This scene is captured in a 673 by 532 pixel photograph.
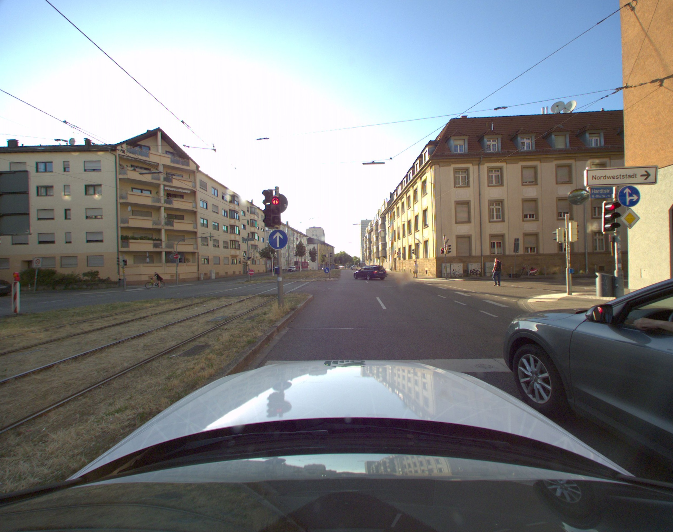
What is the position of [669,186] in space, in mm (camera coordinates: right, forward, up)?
(9604, 7369, 2249)

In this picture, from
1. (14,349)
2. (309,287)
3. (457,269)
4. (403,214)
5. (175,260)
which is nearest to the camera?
(14,349)

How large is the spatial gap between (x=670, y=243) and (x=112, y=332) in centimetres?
1532

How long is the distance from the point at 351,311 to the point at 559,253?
26.6 metres

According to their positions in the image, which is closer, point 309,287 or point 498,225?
point 309,287

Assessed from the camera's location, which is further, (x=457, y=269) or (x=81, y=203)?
(x=81, y=203)

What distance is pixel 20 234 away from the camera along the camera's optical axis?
720 centimetres

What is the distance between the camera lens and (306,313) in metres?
7.87

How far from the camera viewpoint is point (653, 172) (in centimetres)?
694

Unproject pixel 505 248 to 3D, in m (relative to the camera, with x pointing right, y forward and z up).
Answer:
(16.18, 24.79, 1.58)

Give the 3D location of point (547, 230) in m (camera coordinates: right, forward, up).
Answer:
(20.23, 24.63, 3.32)

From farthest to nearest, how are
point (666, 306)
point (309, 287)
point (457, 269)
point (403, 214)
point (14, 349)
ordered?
point (403, 214), point (457, 269), point (309, 287), point (14, 349), point (666, 306)

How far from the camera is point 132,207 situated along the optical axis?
1215 inches

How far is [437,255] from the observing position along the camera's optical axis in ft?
82.2

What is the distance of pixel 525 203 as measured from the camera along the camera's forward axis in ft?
81.4

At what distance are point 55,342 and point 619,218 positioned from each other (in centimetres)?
1403

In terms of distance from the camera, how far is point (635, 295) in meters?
1.90

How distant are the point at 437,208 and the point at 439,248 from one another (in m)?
3.95

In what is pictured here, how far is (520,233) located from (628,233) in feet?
59.8

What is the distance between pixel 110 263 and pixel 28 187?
94.5ft

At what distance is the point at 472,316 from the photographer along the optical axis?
7177 mm

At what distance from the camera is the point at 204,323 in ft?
21.9

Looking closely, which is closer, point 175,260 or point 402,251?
point 175,260
